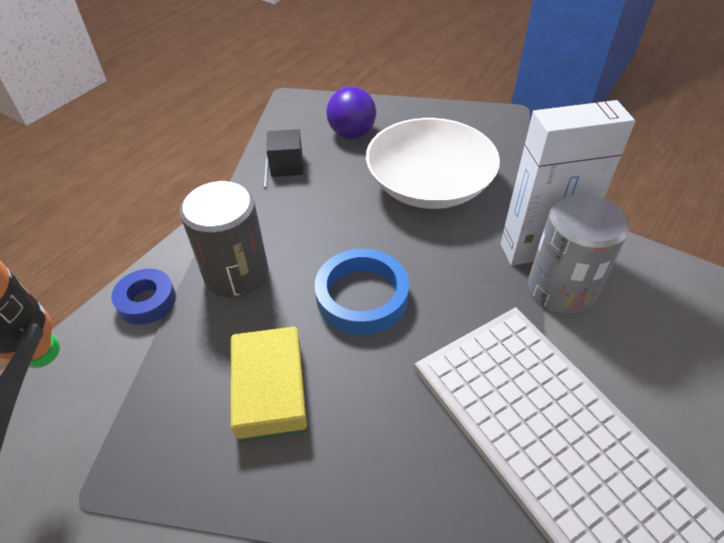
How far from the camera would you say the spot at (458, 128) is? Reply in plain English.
It's about 0.748 meters away.
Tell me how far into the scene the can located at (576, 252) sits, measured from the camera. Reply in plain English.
I'd estimate 0.525 meters.
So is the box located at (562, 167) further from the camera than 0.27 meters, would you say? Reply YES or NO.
YES
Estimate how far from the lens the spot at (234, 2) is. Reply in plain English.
About 2.645 meters from the camera.
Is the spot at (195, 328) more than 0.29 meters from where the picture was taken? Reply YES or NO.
YES
